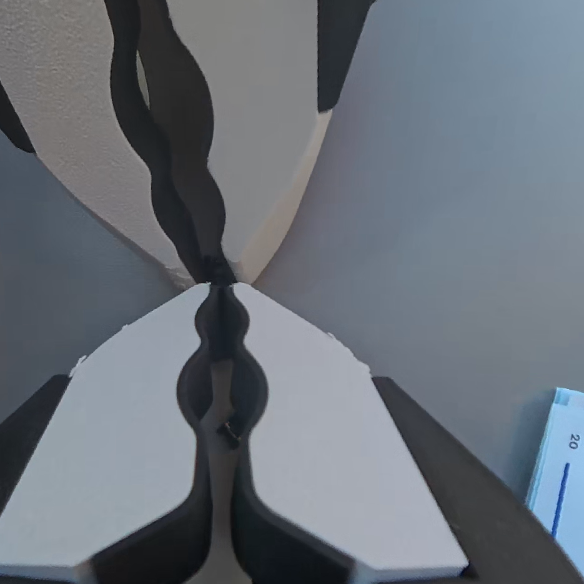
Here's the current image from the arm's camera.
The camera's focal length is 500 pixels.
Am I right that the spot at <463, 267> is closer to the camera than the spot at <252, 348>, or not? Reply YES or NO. NO
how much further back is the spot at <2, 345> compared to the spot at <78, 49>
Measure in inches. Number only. 2.2
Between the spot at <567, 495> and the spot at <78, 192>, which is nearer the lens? spot at <78, 192>
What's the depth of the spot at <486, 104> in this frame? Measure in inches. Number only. 6.0
